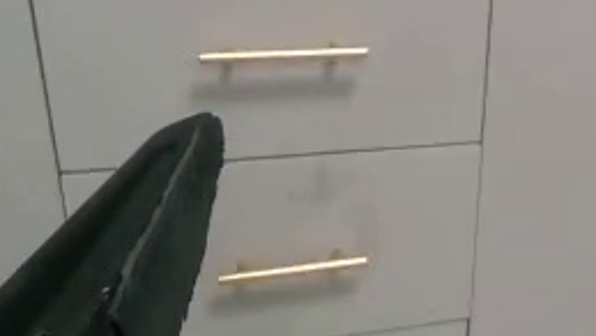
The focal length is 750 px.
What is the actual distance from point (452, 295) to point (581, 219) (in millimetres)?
181

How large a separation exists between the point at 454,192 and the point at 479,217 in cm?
5.0

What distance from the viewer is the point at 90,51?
70.5 centimetres

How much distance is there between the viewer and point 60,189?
2.475ft

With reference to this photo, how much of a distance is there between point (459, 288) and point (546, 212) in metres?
0.137

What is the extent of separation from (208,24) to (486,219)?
1.225 feet

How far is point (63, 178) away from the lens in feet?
2.463

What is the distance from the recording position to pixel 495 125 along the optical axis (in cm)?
79.0

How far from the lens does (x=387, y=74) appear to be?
2.458 feet

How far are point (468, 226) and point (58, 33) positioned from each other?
0.457 meters

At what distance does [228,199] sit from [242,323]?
15.0 cm

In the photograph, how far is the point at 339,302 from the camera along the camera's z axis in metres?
0.848

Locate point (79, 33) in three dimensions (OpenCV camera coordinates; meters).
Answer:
(-0.185, -0.118, 0.697)

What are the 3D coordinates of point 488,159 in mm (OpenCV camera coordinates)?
(209, -9, 805)

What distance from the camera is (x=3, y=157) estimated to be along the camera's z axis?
28.92 inches

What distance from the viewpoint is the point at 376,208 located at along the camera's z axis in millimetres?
807

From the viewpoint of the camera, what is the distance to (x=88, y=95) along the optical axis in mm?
722

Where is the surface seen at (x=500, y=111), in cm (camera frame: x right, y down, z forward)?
(21.7, -6.1, 78.4)
